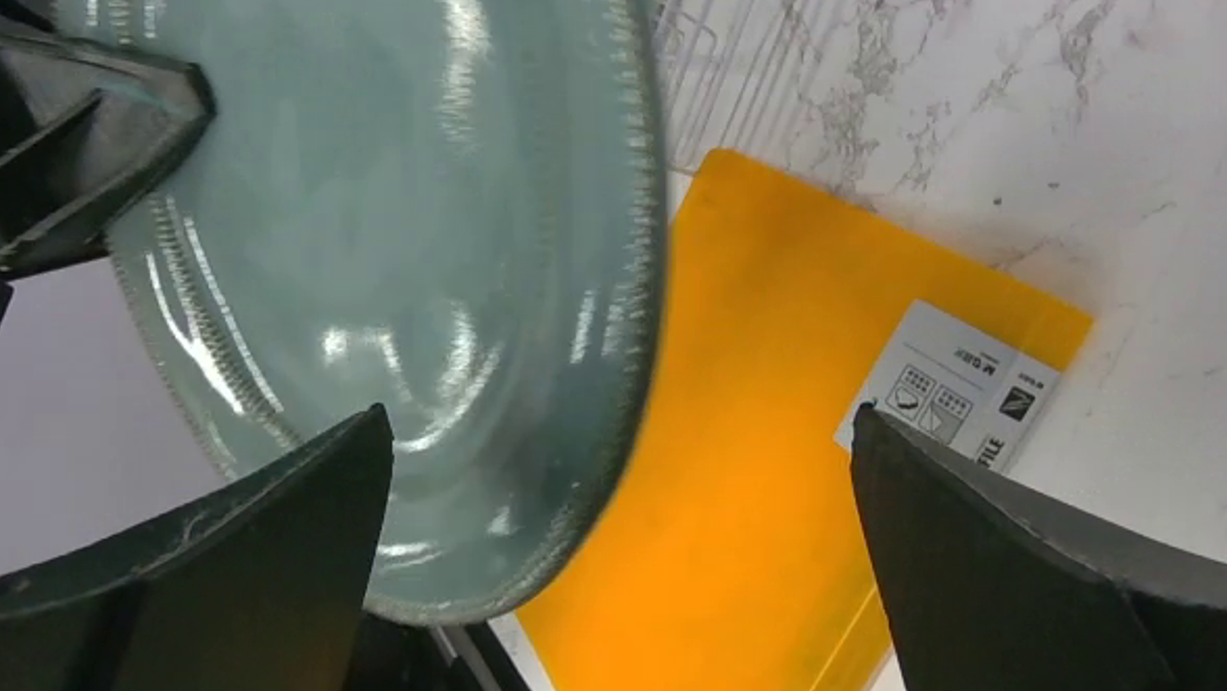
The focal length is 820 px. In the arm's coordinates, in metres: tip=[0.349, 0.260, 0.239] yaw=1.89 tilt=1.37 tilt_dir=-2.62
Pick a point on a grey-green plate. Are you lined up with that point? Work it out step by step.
Grey-green plate: pixel (414, 218)
Spot straight below the gripper: (620, 428)
Error right in the picture: about -0.032 m
Error up in the picture: about 0.046 m
Picture right, in the arm's axes = (cos(yaw), sin(yaw)) = (cos(1.89), sin(1.89)) = (-0.314, 0.949)
Picture up, in the arm's axes = (-sin(yaw), cos(yaw)) = (-0.949, -0.314)
Move = error right * picture right + error up * picture up = -0.032 * (-0.314, 0.949) + 0.046 * (-0.949, -0.314) = (-0.034, -0.045) m
Target = tip + move = (0.349, 0.260) + (-0.034, -0.045) = (0.315, 0.215) m
Distance to move = sqrt((-0.034)^2 + (-0.045)^2) = 0.056 m
Lined up (within 0.02 m)? 0.056 >= 0.02, so no
